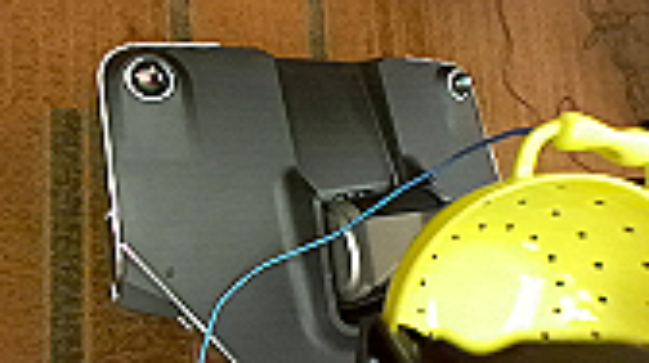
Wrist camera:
Say whether the surface at 125,218 is located less than 0.3 m from the camera that shot this.
1. Yes
2. No
Answer:
2
which is deeper the surface at 253,345 or the perforated bowl at pixel 527,272
1. the surface at 253,345
2. the perforated bowl at pixel 527,272
Answer:
1
Distance from the surface at 125,218 to the perforated bowl at pixel 527,272?
1. 0.716 m
2. 0.392 m
Answer:
2
Which is the far one, the surface at 283,125 or the surface at 338,264?
1. the surface at 338,264
2. the surface at 283,125
Answer:
2
